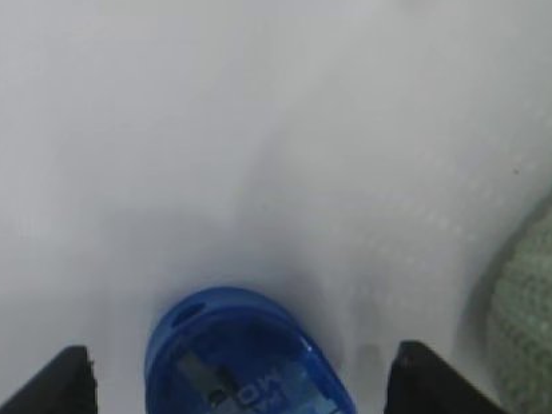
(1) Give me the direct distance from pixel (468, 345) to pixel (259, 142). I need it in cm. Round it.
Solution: 7 centimeters
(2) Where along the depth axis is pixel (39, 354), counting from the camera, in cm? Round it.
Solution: 13 centimeters
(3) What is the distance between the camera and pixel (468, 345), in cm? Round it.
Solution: 15 centimeters
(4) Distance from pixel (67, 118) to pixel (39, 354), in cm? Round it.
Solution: 5 centimeters
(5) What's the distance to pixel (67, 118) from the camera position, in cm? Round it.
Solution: 13 centimeters
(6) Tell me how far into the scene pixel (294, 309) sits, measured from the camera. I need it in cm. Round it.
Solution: 14 centimeters
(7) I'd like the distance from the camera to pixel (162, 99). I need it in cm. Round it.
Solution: 13 centimeters
